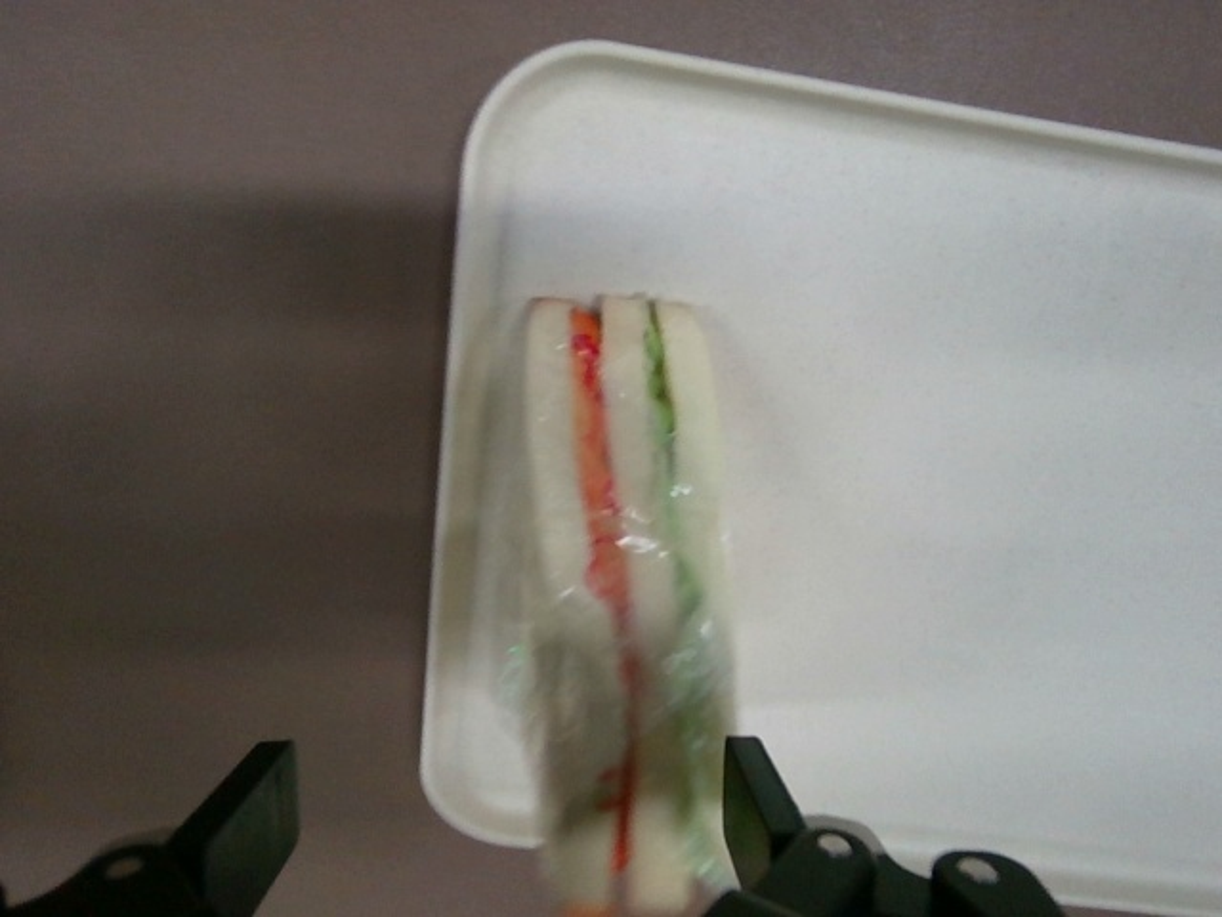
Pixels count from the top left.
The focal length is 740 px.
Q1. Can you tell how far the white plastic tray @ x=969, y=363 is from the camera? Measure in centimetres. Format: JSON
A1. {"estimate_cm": 22.4}

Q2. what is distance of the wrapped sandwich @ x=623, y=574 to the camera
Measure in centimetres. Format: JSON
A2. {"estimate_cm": 17.0}

